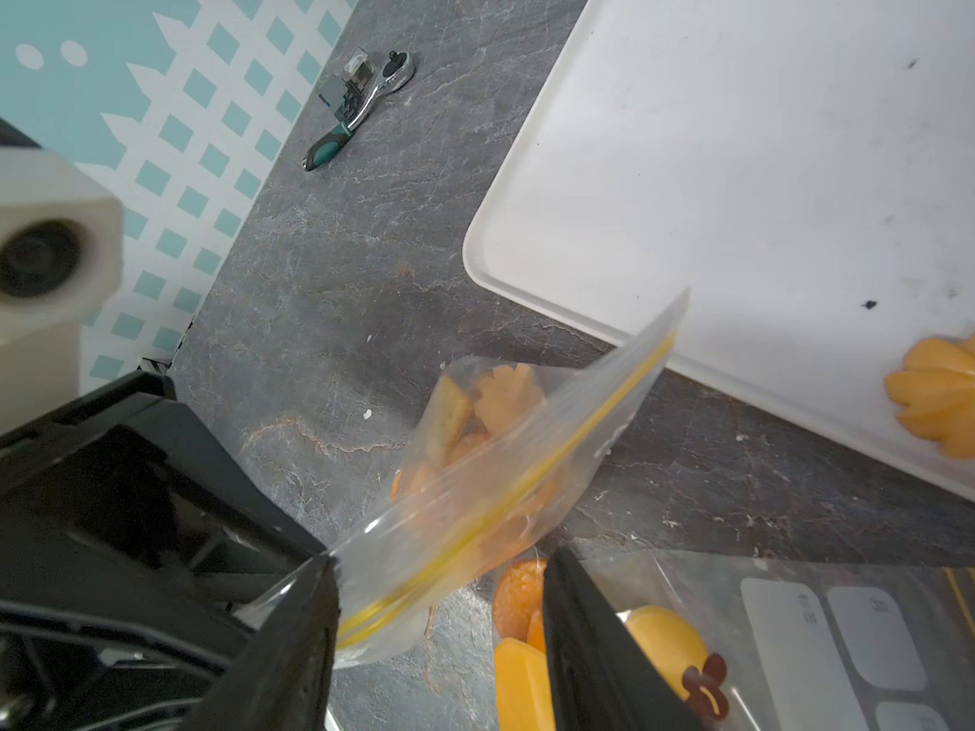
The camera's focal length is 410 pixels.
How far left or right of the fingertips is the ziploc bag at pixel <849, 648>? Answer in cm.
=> Right by 14.4 cm
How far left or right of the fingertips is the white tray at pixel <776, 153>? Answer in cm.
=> Right by 17.2 cm
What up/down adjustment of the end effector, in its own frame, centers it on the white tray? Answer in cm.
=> Up by 8.0 cm
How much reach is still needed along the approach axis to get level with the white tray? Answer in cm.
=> 16.7 cm
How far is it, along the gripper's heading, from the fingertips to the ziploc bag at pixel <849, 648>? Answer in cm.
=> 2.4 cm
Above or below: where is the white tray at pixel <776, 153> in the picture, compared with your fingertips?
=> Above
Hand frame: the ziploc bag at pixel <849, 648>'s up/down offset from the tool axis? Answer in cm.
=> Down by 6.2 cm
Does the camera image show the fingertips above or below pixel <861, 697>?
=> Above
